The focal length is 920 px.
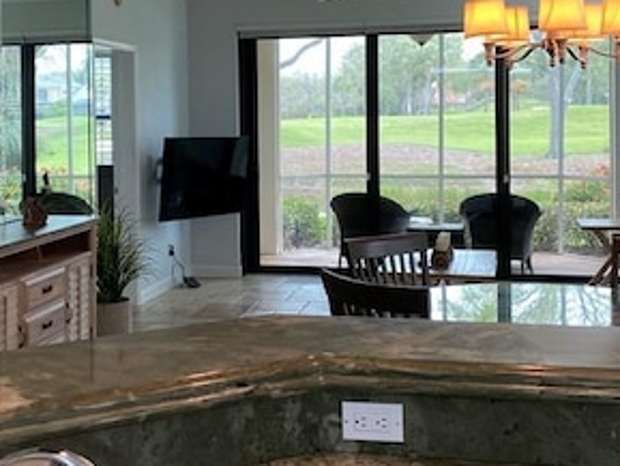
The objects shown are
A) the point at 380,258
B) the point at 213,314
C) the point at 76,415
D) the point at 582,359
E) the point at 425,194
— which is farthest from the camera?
the point at 425,194

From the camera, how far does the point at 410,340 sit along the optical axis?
1915 millimetres

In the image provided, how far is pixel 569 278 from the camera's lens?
7937 millimetres

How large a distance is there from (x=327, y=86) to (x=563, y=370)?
22.7 feet

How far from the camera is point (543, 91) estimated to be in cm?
796

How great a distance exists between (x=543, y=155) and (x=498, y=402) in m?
6.57

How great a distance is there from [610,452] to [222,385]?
2.25 feet

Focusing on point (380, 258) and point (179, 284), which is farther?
point (179, 284)

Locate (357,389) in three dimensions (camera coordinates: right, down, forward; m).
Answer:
(0.08, 0.28, 1.74)

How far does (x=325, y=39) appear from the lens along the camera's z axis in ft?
27.3

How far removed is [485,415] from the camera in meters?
1.71

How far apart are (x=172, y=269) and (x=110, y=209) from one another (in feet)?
5.01

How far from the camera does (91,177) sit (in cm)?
639

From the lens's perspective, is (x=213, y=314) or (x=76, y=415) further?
(x=213, y=314)

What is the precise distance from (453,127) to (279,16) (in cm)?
183

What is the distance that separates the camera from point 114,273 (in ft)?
20.7

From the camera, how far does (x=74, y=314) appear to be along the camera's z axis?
5.23m

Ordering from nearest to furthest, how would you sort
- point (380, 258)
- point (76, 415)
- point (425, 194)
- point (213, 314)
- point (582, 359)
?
point (76, 415)
point (582, 359)
point (380, 258)
point (213, 314)
point (425, 194)

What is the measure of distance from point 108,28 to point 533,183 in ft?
12.6

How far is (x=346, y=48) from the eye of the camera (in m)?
8.31

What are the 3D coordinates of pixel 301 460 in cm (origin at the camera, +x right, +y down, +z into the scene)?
(-2, 41, 171)

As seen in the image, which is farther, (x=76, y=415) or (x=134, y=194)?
(x=134, y=194)

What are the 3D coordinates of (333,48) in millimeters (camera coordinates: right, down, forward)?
(214, -1692, 8345)
